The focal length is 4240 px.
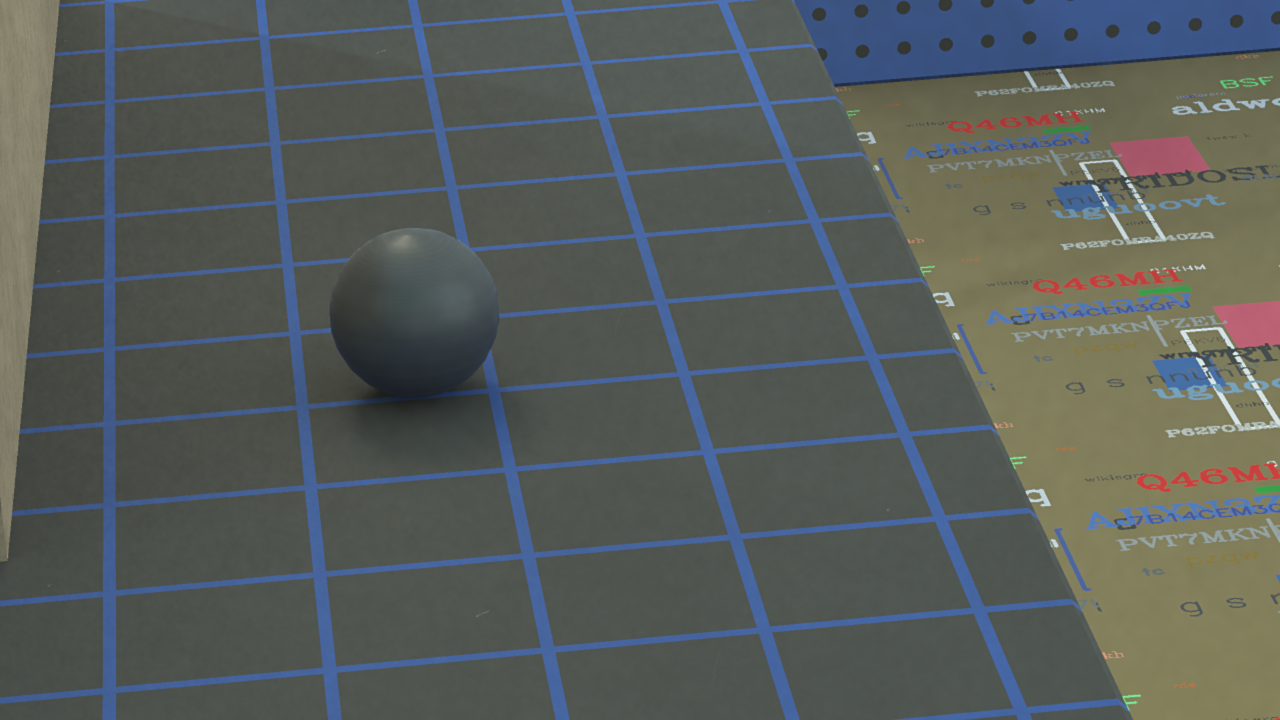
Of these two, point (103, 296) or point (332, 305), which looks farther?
point (103, 296)

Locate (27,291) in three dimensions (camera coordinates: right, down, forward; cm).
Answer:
(-15.2, -1.7, 105.3)

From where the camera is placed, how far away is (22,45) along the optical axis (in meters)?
1.105

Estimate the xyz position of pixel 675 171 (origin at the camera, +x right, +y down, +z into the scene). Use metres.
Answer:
(0.009, -0.050, 1.128)

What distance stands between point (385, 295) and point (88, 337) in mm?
102

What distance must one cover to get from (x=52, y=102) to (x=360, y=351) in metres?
0.252

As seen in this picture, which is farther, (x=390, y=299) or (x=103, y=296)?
(x=103, y=296)

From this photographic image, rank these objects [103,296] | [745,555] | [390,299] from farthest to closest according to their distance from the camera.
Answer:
[103,296], [390,299], [745,555]

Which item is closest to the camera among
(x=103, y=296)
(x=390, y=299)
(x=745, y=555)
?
(x=745, y=555)

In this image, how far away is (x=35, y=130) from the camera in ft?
3.706

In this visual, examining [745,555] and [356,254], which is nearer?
[745,555]

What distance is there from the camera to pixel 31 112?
1119 mm

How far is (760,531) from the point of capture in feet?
3.032

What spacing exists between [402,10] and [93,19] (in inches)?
3.65

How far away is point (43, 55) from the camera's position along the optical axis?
1.188 metres

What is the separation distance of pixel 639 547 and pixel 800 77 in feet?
0.988

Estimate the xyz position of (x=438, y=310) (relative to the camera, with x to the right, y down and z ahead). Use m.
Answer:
(-0.046, -0.011, 0.976)

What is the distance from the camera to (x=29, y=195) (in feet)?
3.566

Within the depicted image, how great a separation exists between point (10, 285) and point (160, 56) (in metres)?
0.245

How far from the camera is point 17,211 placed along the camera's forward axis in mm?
1040

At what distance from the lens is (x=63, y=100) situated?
1202 mm

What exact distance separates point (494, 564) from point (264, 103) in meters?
0.309

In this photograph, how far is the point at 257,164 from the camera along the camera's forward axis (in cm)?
114.7
